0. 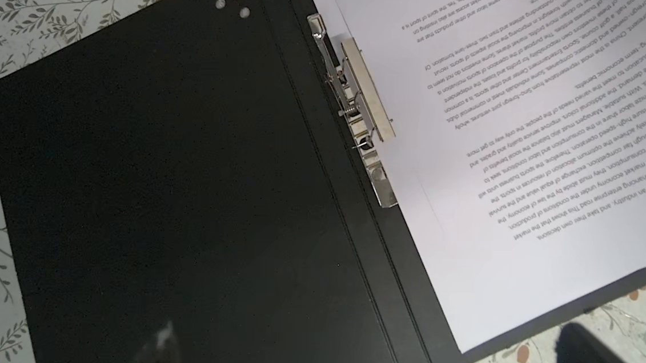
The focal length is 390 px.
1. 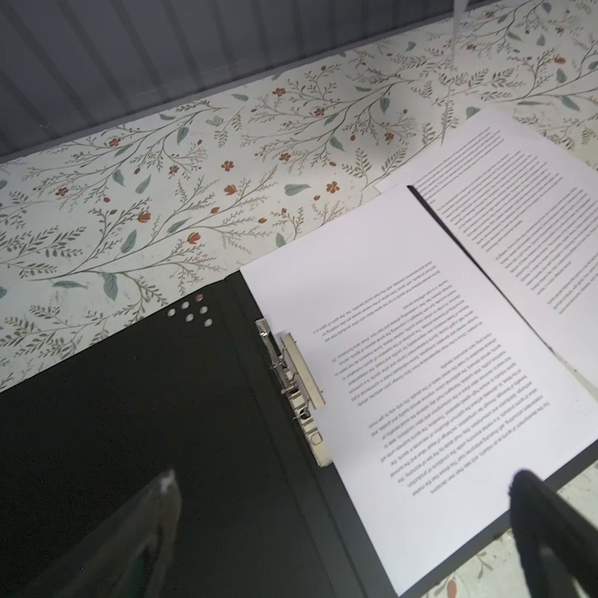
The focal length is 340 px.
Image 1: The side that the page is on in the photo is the right.
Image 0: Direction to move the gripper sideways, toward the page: right.
